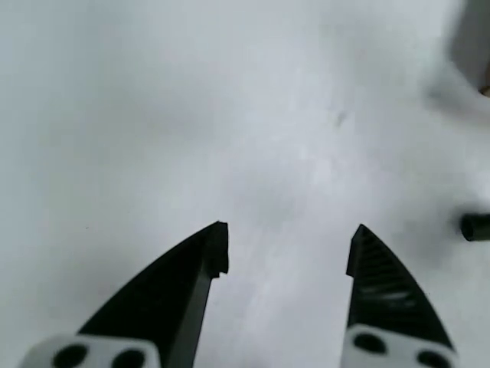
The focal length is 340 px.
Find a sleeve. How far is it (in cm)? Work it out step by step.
Position in the image: (475, 225)
Opposite edges: (474, 213), (474, 241)
Span in pixels = 241 - 213 = 28 px
Actual span ≈ 1.9 cm
Depth = focal length * actual span / span in pixels = 340 * 1.9 / 28 = 23.1 cm
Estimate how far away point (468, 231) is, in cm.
23.8
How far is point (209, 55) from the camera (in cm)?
26.9
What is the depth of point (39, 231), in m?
0.26
